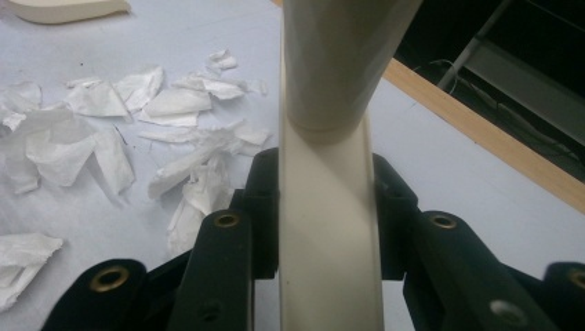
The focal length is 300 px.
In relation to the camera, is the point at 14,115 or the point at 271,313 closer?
the point at 271,313

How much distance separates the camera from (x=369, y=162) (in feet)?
0.30

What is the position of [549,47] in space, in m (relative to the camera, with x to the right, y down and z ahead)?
(1.044, -0.477, 1.207)

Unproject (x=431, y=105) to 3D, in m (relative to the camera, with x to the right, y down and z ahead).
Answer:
(0.183, -0.079, 0.393)

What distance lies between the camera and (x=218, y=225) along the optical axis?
71 millimetres

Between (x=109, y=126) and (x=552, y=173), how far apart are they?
18.97 inches

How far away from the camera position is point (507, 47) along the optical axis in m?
1.30

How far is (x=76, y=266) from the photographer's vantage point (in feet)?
0.56

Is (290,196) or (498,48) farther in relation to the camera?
(498,48)

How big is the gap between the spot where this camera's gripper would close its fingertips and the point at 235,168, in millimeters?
139

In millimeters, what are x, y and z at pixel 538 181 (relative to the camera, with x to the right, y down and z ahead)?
(287, 19, 346)

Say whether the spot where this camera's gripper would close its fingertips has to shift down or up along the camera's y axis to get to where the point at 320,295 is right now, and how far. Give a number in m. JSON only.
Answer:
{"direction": "down", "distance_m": 0.027}

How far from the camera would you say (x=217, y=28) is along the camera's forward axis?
35.9 cm

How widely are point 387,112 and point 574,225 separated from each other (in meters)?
0.21

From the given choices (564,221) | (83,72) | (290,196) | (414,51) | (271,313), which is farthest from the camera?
(414,51)

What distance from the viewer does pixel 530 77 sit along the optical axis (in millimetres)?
1302

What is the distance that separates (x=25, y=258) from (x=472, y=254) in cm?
21.5

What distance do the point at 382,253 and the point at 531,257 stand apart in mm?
256

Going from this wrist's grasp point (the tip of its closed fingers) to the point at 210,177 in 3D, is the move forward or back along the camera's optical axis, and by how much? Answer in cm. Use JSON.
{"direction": "forward", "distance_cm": 9.7}

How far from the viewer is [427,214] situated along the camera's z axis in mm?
74

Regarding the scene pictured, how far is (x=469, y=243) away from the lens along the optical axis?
6.4cm

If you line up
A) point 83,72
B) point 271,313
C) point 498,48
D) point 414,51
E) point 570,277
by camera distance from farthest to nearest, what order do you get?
point 414,51
point 498,48
point 83,72
point 271,313
point 570,277

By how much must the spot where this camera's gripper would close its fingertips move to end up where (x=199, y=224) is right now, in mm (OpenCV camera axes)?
(-72, 34, 93)

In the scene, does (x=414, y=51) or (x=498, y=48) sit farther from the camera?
(x=414, y=51)

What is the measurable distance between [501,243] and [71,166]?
13.52 inches

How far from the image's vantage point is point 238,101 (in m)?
0.29

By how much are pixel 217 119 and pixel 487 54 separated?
5.005 feet
